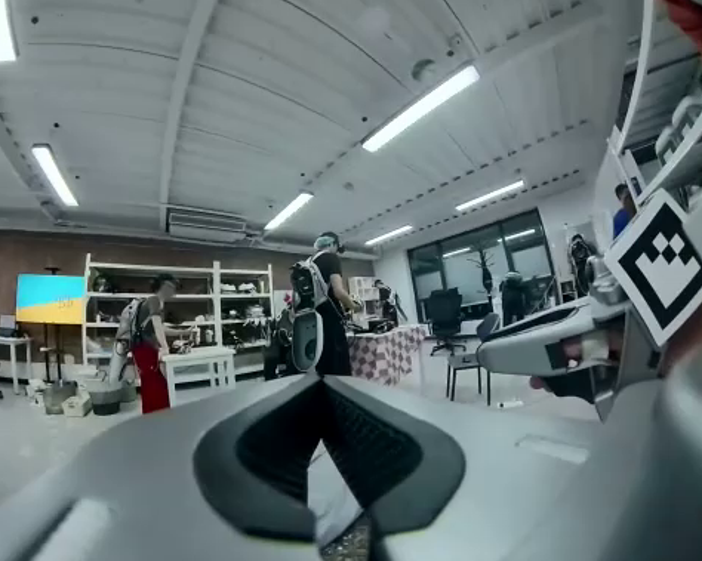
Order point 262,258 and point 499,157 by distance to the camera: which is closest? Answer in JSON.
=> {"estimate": "point 499,157"}
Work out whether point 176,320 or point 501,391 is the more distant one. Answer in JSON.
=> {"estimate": "point 176,320"}
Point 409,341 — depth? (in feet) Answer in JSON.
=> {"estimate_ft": 7.2}
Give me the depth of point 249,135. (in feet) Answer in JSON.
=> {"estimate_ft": 6.4}
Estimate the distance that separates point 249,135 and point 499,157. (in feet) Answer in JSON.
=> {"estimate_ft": 11.6}
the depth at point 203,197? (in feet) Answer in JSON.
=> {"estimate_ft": 9.4}
